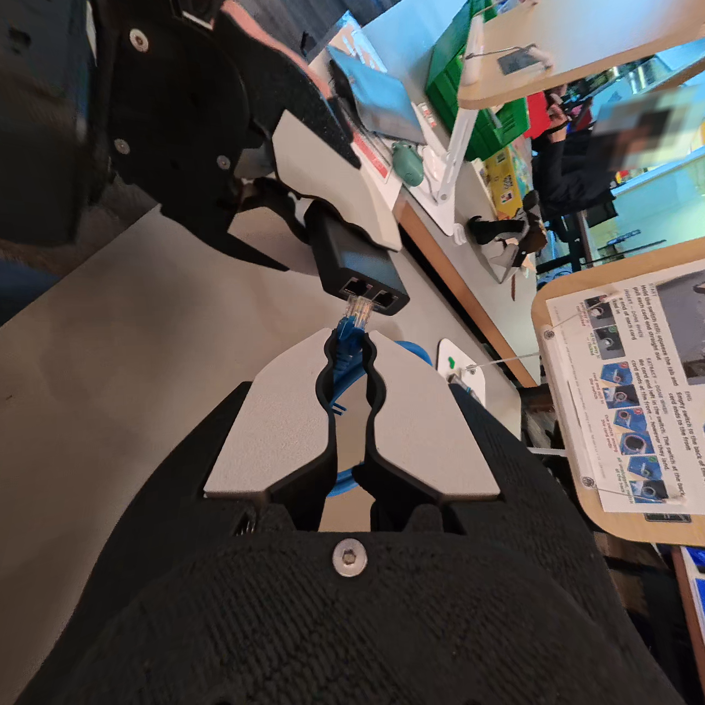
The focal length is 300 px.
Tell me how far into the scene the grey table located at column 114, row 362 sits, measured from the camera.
20.9 centimetres
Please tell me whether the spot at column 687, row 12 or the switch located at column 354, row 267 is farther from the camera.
the spot at column 687, row 12
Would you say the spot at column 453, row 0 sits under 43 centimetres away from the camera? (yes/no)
no
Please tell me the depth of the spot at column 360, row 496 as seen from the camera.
33.3 centimetres
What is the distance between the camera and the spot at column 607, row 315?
38.0 centimetres
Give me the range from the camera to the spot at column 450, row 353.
53.3 centimetres
